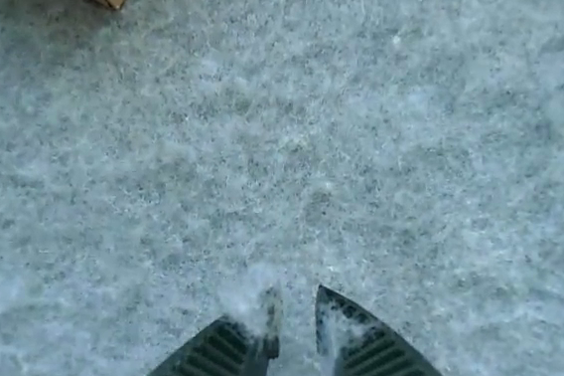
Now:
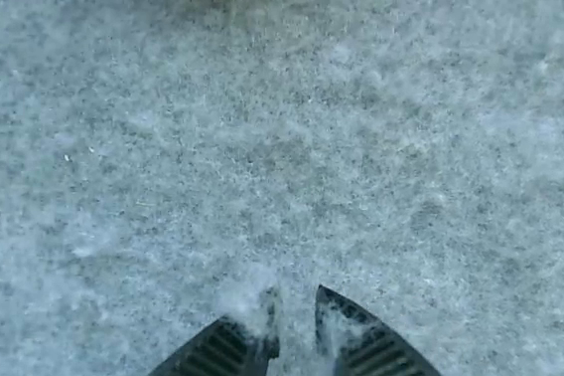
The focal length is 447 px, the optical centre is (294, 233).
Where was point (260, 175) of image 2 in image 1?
[153, 200]
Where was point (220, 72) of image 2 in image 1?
[97, 107]
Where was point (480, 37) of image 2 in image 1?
[335, 24]
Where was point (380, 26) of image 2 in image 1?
[240, 33]
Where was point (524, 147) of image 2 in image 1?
[398, 121]
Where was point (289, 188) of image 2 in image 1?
[183, 206]
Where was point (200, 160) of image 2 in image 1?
[92, 197]
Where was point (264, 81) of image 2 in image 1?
[140, 108]
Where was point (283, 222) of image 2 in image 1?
[184, 240]
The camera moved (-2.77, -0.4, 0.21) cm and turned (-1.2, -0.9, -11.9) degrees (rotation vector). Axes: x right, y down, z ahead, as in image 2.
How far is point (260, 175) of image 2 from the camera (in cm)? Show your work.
In image 1: (153, 200)
Lens distortion: small
With the camera's turn undone = (153, 200) rotated by (1.2, 0.9, 11.9) degrees = (171, 163)
Shift in x = 171 - 260 = -89 px
Pixels from centre = 171 - 294 = -123 px
Depth = (focal length × move right - pixels from centre × move ahead) / shift = (447 × (-2.77) - (-123) × 0.21) / (-89) = (-1238.19 - (-25.83)) / (-89) = -1212.36 / (-89) = 13.6 cm
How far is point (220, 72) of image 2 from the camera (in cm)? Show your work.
In image 1: (97, 107)
Lens distortion: small
With the camera's turn undone = (97, 107) rotated by (1.2, 0.9, 11.9) degrees = (135, 60)
Shift in x = 135 - 220 = -85 px
Pixels from centre = 135 - 294 = -159 px
Depth = (focal length × move right - pixels from centre × move ahead) / shift = (447 × (-2.77) - (-159) × 0.21) / (-85) = (-1238.19 - (-33.39)) / (-85) = -1204.8 / (-85) = 14.2 cm
